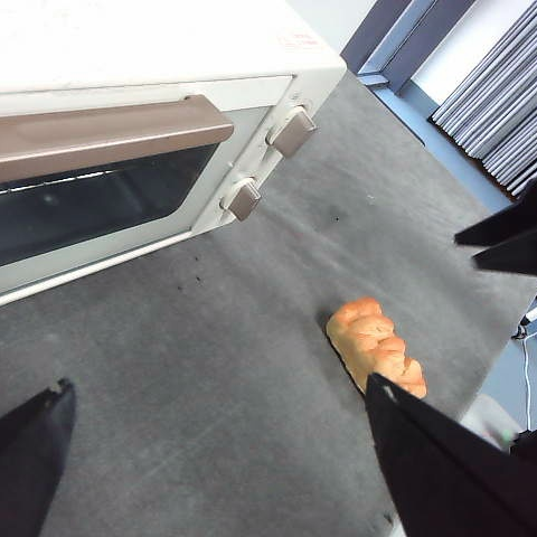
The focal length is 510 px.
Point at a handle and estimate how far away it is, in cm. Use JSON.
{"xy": [92, 134], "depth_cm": 21.6}
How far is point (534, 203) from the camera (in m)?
0.345
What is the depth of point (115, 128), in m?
0.226
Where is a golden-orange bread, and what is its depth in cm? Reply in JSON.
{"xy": [376, 348], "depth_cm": 46.1}
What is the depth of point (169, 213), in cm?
40.8
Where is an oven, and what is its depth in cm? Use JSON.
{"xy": [81, 67], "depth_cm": 21.8}
